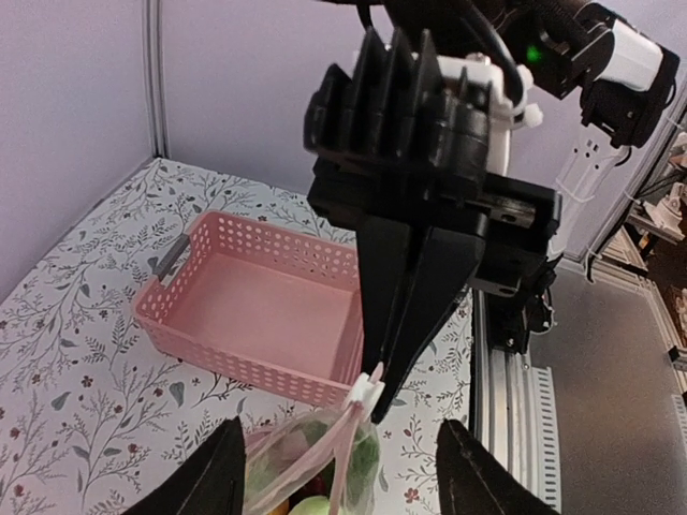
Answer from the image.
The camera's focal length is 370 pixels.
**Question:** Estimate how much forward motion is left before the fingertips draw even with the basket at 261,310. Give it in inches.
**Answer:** Something like 13.9 inches.

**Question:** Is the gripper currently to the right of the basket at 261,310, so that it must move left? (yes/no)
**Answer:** Yes.

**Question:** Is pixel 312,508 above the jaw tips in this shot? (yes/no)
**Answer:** No.

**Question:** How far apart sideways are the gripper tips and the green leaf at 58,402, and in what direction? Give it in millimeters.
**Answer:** Roughly 349 millimeters left.

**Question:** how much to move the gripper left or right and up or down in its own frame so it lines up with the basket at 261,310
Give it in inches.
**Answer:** Go 4.4 inches left and 7.9 inches down.

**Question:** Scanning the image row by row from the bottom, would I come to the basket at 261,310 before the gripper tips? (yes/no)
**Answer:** No.

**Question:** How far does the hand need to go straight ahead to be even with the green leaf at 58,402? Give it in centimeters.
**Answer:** About 15.8 centimeters along the axis.

